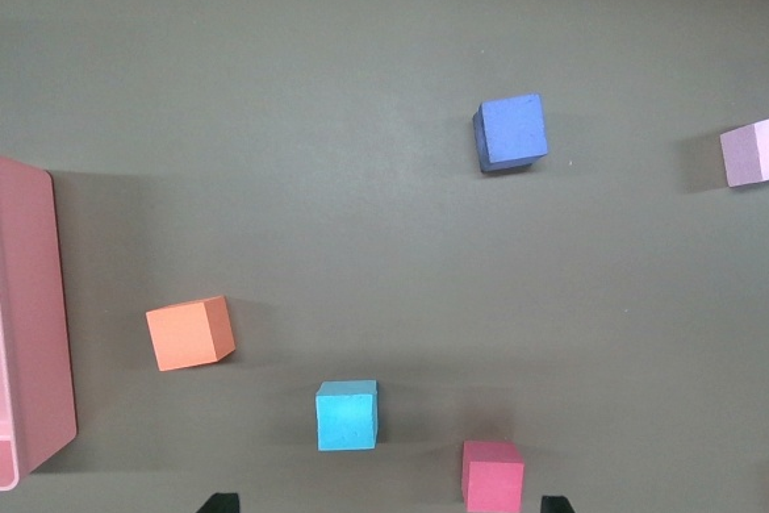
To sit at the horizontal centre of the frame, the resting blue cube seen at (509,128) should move left.
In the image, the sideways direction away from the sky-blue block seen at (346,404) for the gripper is right.
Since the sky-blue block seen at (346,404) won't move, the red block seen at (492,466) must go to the left in the image to meet it.
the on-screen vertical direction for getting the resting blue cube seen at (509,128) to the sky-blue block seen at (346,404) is down
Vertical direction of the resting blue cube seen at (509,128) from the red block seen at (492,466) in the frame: up
